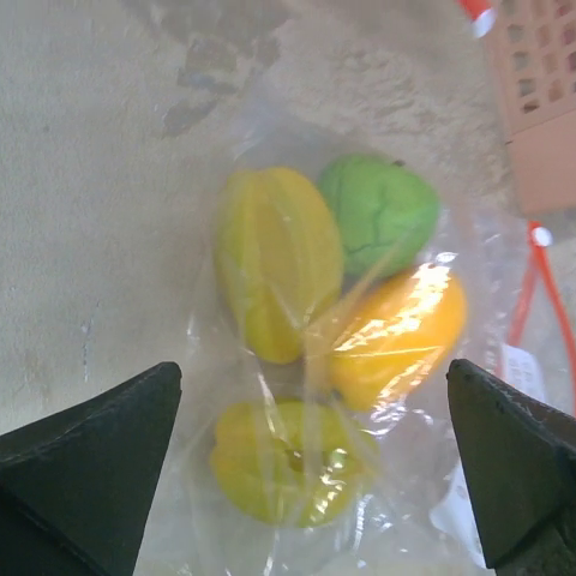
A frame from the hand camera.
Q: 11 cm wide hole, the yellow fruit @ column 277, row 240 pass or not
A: yes
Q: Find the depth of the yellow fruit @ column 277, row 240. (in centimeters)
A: Somewhere near 20.7 cm.
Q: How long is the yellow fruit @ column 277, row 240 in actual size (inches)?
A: About 3.6 in, I think.
